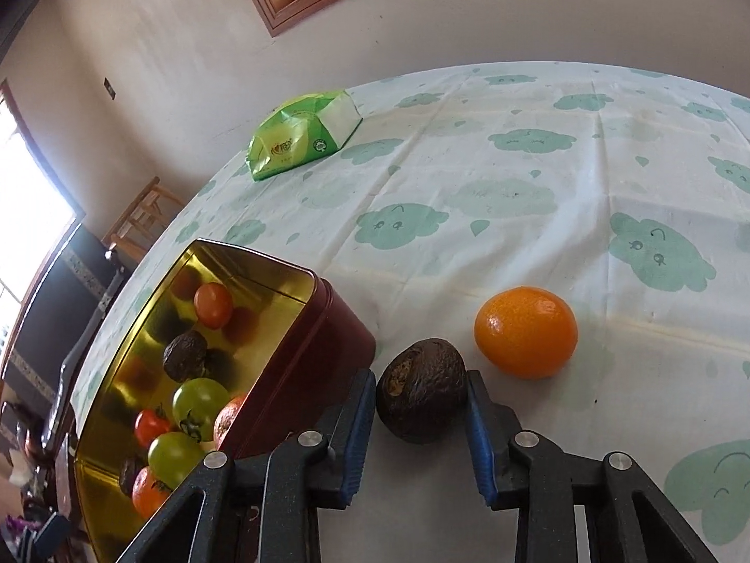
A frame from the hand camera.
Query: 0.08 metres of clearance, enough for the dark wrinkled avocado at (421, 389)? Write 1 for yes and 0 for no.
Result: 1
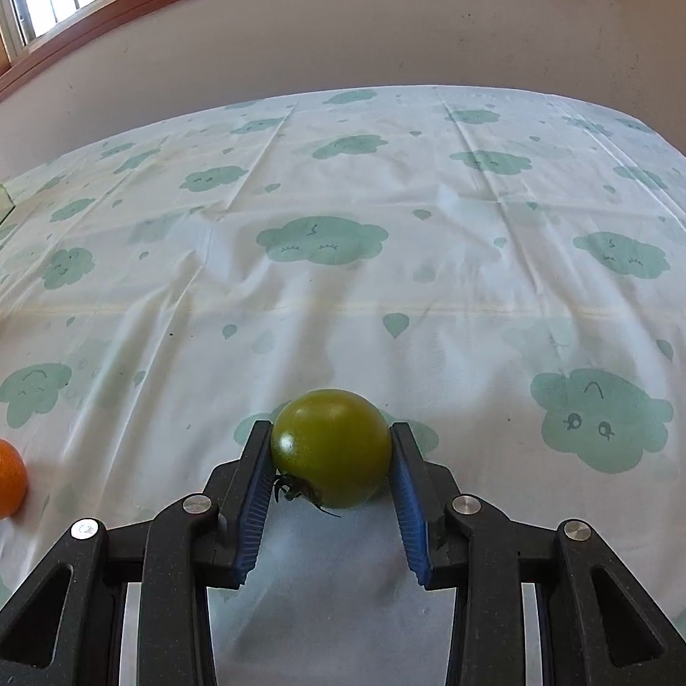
Query: 0.08 metres of clearance, enough for the green tomato at (329, 437)? Write 1 for yes and 0 for no.
Result: 1
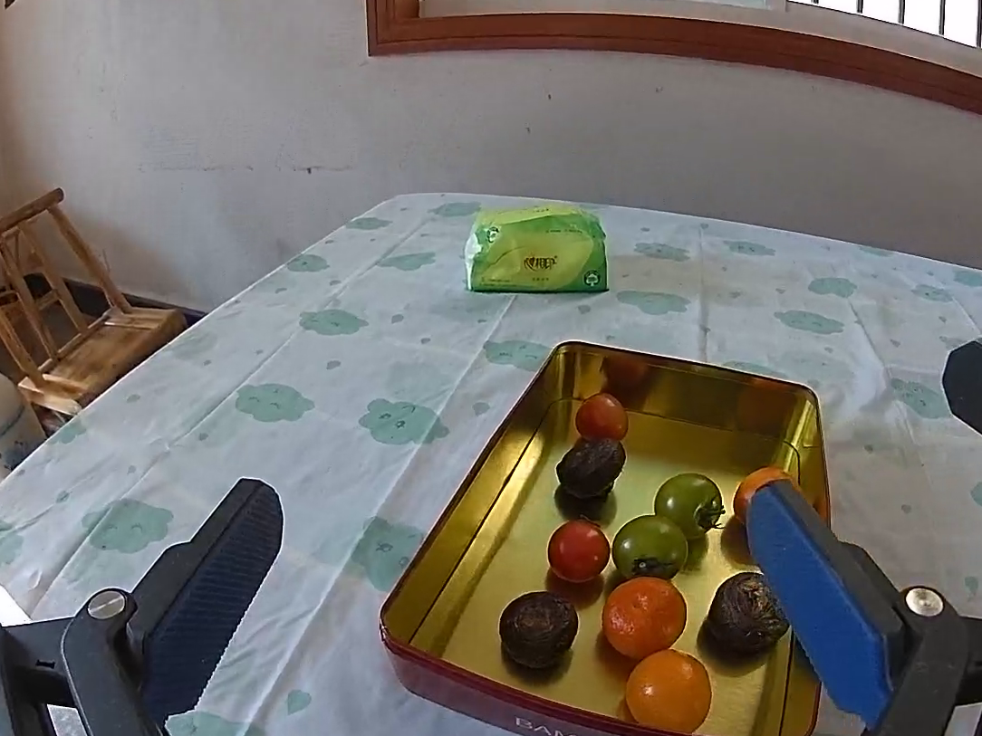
Query: 0.19 metres of clearance, enough for the green tissue pack at (535, 249)? Write 1 for yes and 0 for no.
Result: 1
